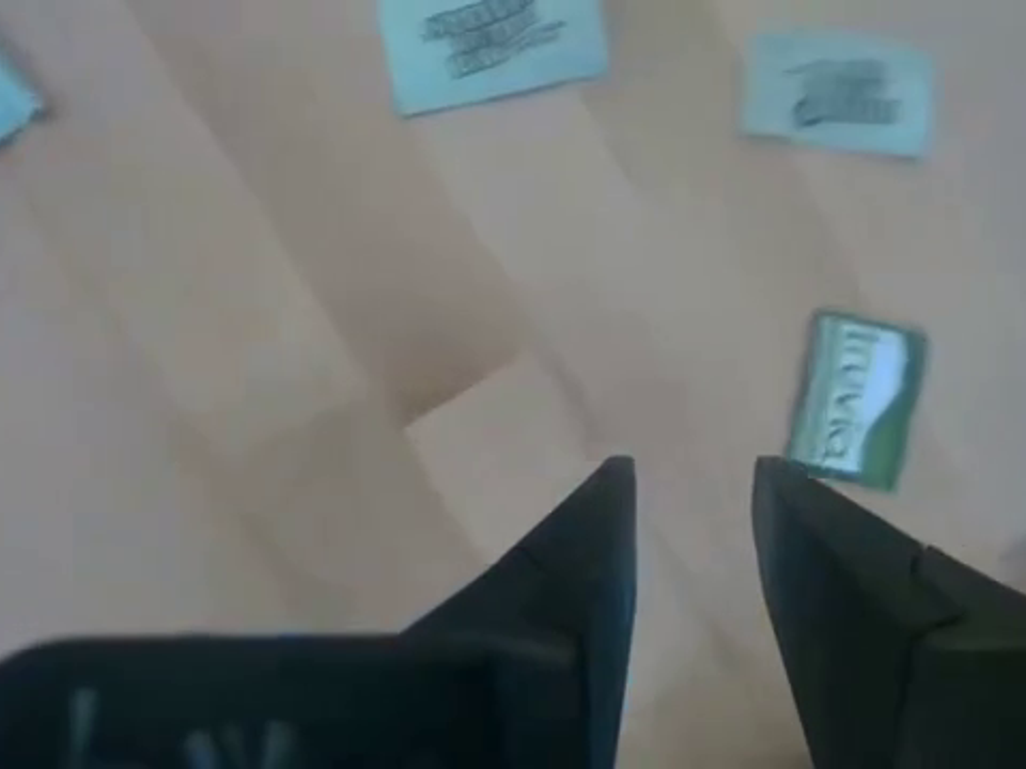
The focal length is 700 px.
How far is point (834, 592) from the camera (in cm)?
7.1
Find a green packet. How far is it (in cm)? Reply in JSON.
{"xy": [856, 400], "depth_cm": 21.3}
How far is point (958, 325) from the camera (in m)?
0.22
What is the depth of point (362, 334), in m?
0.19
